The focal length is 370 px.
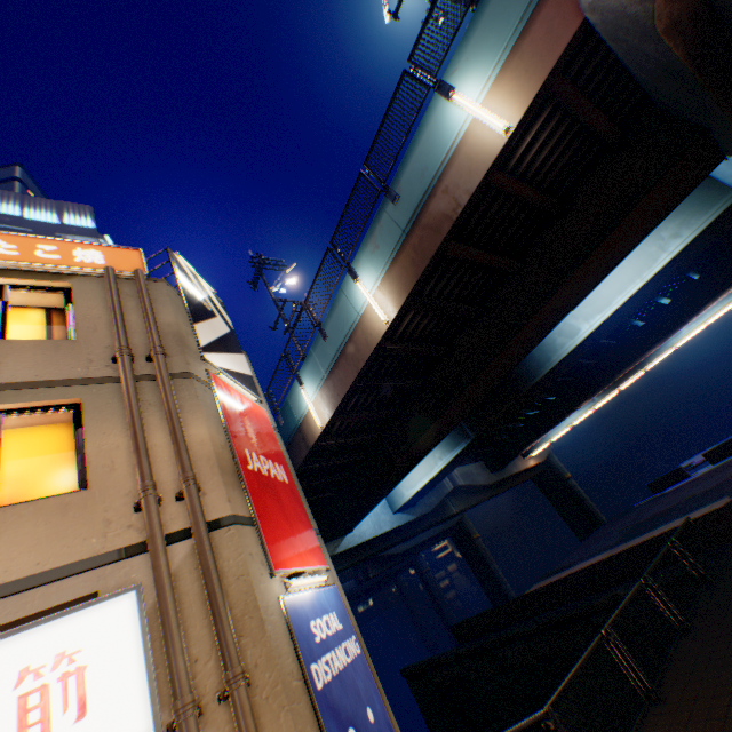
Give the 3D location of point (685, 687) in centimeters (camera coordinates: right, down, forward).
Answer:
(564, 568, 646)

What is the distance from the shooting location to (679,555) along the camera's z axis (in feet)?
33.7

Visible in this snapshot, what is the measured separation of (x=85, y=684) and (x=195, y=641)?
1096mm

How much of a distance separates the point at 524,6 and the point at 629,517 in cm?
3176

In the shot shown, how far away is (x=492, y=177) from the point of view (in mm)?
7816

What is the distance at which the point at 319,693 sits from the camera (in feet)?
16.7

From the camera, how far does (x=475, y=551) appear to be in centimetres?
4469

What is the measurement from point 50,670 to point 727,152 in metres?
14.3

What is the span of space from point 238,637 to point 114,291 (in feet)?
21.5

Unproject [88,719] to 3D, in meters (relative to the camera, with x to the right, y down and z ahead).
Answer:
(-2.72, 3.47, 3.59)

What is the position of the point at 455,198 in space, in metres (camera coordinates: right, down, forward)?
(2.02, -3.77, 8.23)

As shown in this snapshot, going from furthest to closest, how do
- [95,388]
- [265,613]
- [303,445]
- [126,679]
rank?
1. [303,445]
2. [95,388]
3. [265,613]
4. [126,679]

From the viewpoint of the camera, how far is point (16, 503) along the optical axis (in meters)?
4.75

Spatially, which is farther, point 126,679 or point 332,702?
point 332,702

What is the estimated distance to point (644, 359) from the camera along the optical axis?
26578mm

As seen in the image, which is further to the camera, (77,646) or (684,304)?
(684,304)

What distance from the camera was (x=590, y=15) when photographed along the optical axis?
5.80 meters

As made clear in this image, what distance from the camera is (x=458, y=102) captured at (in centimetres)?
799

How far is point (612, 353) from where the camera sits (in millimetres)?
23422

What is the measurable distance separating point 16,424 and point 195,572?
12.3 ft

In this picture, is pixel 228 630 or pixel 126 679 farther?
pixel 228 630

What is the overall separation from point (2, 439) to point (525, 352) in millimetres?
13015

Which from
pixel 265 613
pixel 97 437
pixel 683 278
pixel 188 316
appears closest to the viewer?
pixel 265 613
